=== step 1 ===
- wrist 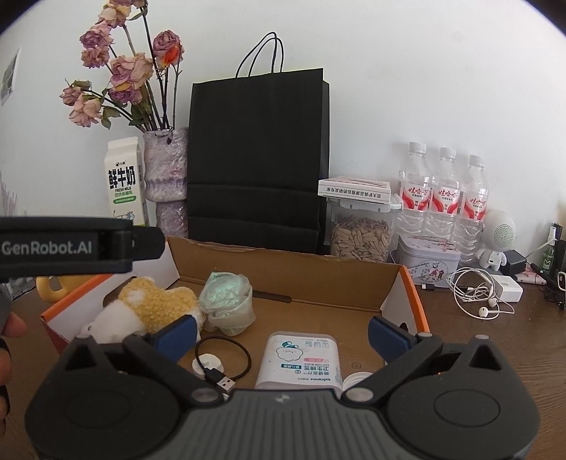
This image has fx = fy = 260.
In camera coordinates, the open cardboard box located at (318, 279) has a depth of 0.324 m.
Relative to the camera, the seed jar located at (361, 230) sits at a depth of 0.404 m.
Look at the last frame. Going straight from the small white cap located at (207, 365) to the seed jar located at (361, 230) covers 0.300 m.
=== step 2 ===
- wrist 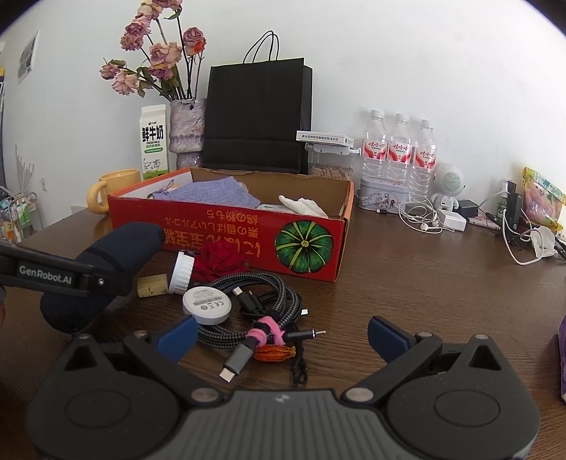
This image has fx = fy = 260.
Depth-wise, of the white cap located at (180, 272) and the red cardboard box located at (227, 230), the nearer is the white cap.
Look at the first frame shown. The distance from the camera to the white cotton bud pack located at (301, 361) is 0.191 m.
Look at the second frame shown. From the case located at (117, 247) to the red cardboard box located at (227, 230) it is 0.119 m.
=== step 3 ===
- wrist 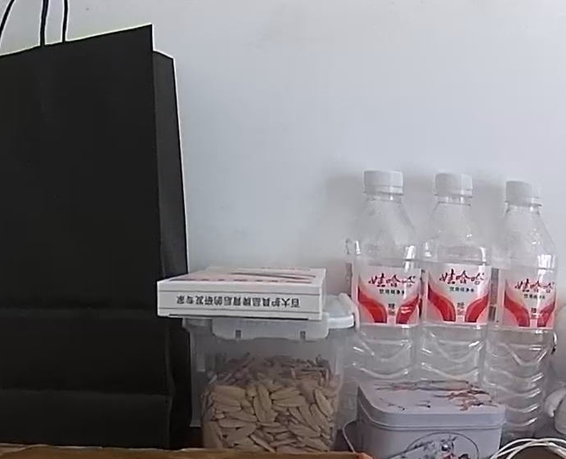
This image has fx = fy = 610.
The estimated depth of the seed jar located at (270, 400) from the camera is 0.411 m.
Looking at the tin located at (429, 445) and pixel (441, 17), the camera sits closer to the tin located at (429, 445).
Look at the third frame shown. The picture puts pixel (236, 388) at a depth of 0.414 m.
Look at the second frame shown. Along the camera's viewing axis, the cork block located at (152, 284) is 0.233 m out.
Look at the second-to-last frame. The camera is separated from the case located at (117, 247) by 0.196 m.
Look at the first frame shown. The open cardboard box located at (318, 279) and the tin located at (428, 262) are 0.193 m apart.
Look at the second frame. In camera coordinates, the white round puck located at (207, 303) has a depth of 0.203 m.
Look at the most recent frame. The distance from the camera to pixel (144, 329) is 0.413 m.
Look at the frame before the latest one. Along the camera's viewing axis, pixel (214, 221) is 0.278 m out.
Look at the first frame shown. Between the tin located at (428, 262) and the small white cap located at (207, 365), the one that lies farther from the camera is the tin.
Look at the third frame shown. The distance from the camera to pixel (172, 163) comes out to 0.455 m.
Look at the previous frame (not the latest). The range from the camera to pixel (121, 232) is 0.211 m.
